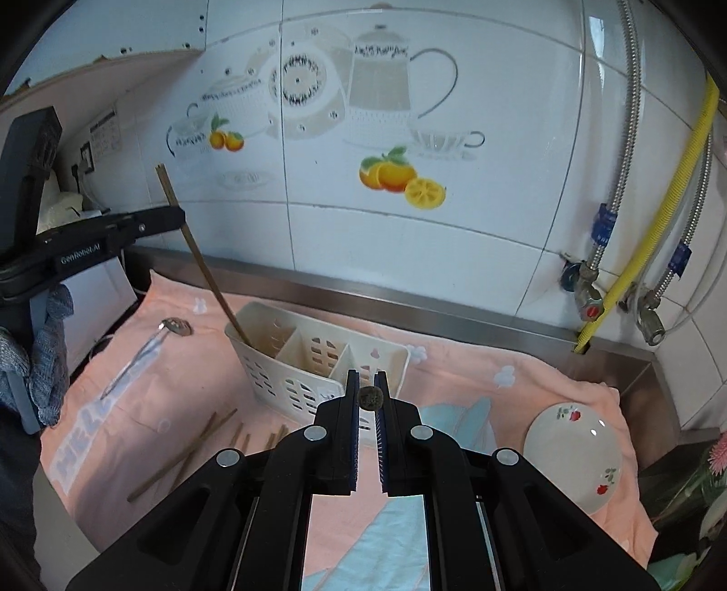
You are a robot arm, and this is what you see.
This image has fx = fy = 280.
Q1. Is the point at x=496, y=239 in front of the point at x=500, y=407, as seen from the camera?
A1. Yes

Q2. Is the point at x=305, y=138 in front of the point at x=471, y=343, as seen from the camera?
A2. Yes

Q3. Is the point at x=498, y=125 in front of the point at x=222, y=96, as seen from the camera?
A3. Yes

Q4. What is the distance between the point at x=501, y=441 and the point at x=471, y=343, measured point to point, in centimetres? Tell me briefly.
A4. The distance from the point at x=501, y=441 to the point at x=471, y=343 is 15.1 centimetres.

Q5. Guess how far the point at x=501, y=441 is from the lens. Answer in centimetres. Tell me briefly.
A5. The range from the camera to the point at x=501, y=441 is 32.8 centimetres.

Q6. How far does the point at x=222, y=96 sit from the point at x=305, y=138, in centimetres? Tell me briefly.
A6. The distance from the point at x=305, y=138 to the point at x=222, y=96 is 14.4 centimetres.

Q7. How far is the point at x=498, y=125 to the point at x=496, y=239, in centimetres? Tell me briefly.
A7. The point at x=496, y=239 lies at a distance from the point at x=498, y=125 of about 13.3 centimetres.

